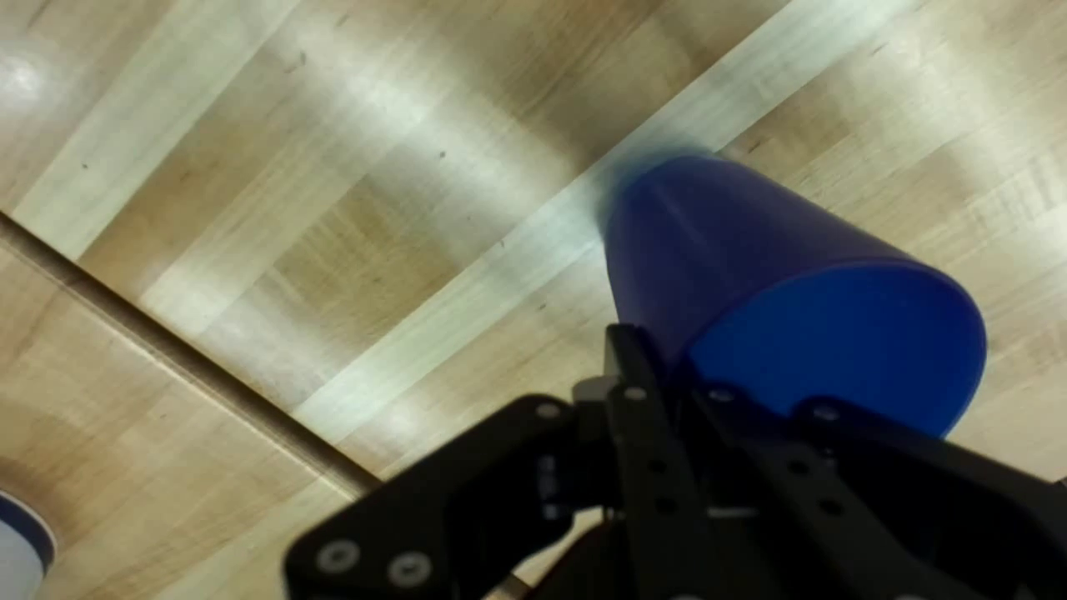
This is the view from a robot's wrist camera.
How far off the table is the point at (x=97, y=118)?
0.0 inches

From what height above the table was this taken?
8.7 inches

